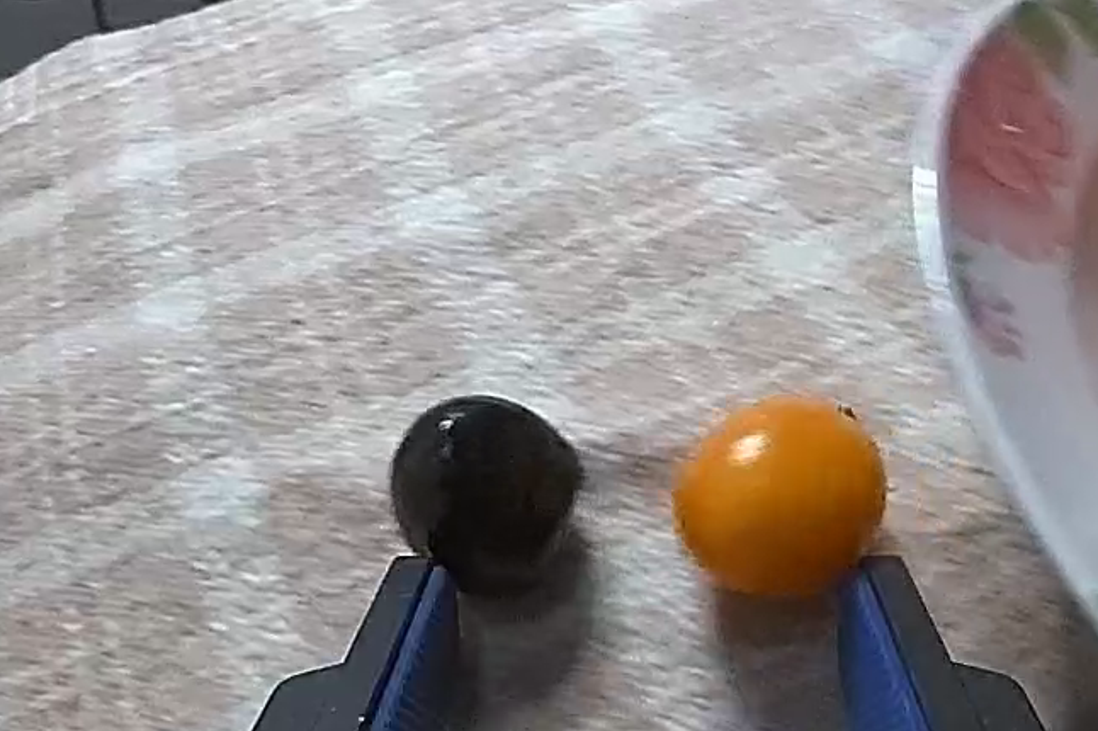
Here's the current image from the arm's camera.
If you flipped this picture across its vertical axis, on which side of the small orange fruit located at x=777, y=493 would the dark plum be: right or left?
Right.
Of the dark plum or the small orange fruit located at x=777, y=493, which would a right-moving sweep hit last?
The small orange fruit.
